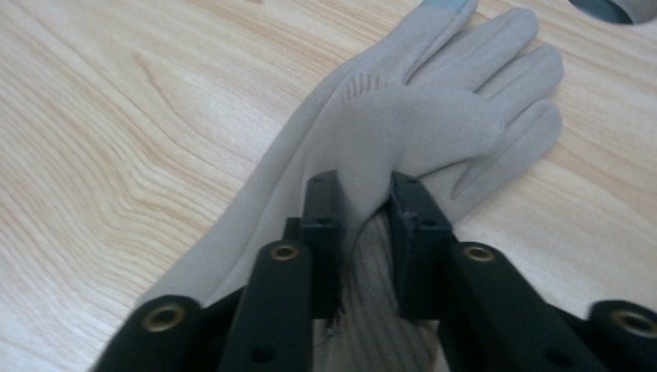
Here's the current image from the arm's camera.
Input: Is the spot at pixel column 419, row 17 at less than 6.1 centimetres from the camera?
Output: no
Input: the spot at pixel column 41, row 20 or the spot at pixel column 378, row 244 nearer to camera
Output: the spot at pixel column 378, row 244
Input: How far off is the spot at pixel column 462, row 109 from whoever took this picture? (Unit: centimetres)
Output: 10.2 centimetres
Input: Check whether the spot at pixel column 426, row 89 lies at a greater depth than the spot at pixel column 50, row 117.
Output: no
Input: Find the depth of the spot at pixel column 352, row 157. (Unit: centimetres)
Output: 9.8 centimetres
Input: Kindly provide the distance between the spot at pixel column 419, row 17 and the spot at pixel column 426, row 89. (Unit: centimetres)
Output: 4.9 centimetres
